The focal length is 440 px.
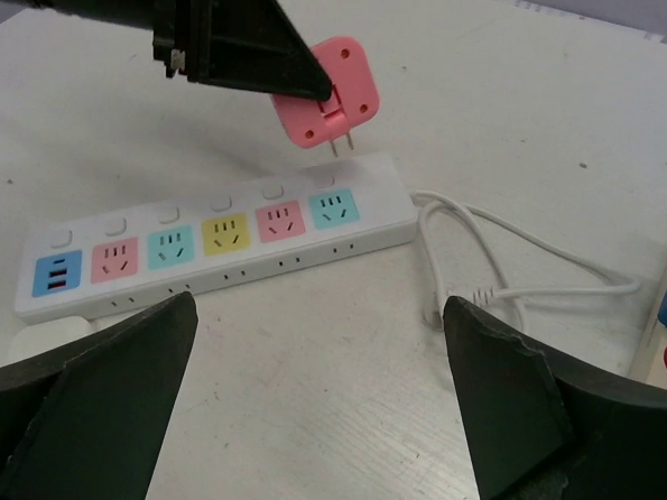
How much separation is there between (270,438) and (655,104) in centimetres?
46.4

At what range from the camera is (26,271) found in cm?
32.5

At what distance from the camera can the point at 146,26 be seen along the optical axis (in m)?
0.233

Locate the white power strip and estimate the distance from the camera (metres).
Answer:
(203, 252), 0.325 metres

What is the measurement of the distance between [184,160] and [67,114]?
0.531 ft

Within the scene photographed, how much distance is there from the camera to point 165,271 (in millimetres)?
319

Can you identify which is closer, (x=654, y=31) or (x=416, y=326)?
(x=416, y=326)

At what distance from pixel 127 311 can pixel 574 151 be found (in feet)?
1.337

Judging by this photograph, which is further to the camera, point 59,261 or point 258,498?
point 59,261

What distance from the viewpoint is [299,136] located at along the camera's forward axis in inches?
11.23

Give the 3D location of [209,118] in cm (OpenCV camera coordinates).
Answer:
(-12.7, -13.5, 45.1)

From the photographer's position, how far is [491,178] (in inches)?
15.20

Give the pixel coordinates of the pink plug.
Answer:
(355, 81)

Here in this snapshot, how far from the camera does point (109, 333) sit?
4.16 inches

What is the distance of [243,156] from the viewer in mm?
419

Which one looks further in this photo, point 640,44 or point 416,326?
point 640,44

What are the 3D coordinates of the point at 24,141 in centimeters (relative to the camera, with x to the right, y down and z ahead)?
(-31.8, -11.1, 45.1)

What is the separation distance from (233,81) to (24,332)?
0.779 feet

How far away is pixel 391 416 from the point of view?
0.929 feet
